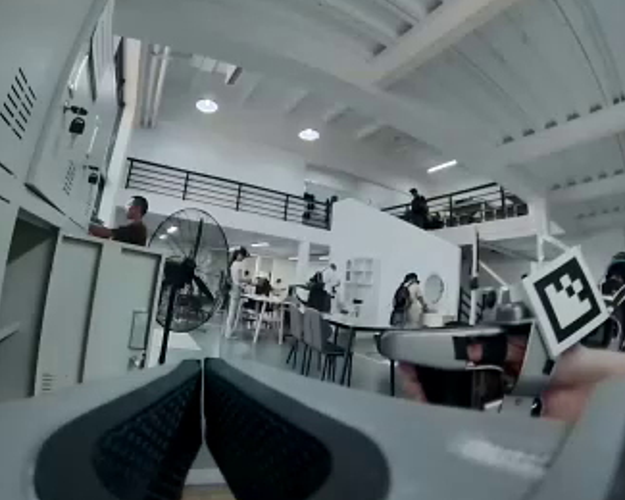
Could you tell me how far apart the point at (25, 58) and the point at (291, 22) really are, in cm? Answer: 183.0
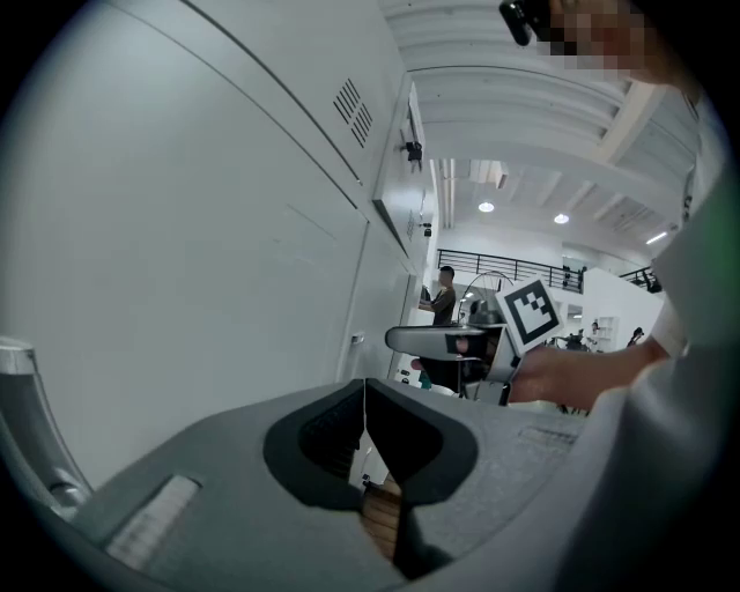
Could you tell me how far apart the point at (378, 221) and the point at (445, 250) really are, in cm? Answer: 622.1
